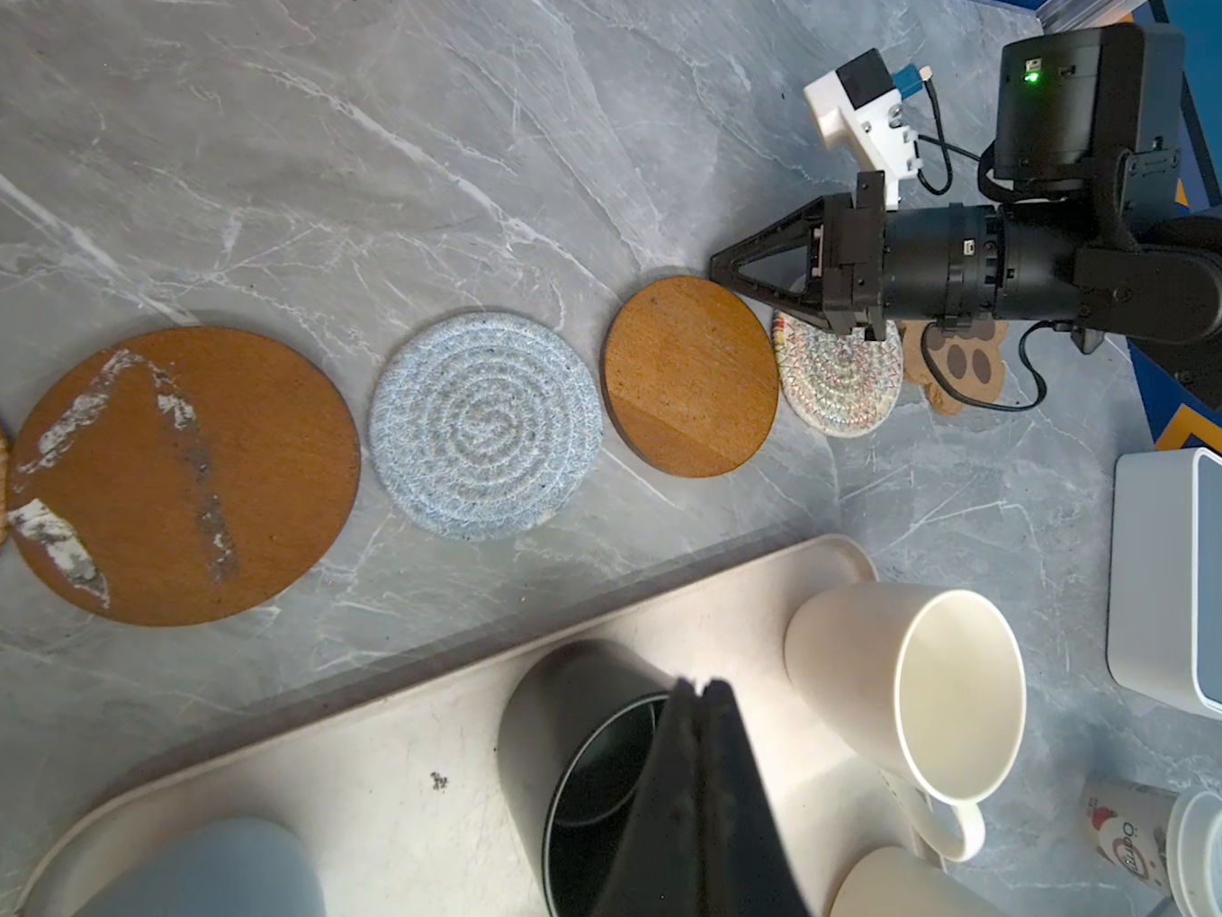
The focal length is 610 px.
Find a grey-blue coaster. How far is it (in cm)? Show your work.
Location: (486, 409)
Opposite edges: (404, 347), (562, 505)
Size in the image = sqrt((562 - 404)^2 + (505 - 347)^2) = 223 px
True size ≈ 10.3 cm
Distance from the camera = focal length * true size / size in the image = 610 * 10.3 / 223 = 28.2 cm
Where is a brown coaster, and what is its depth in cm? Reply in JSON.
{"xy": [186, 451], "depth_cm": 23.8}
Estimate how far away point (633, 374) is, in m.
0.33
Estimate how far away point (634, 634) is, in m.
0.31
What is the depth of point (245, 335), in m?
0.25
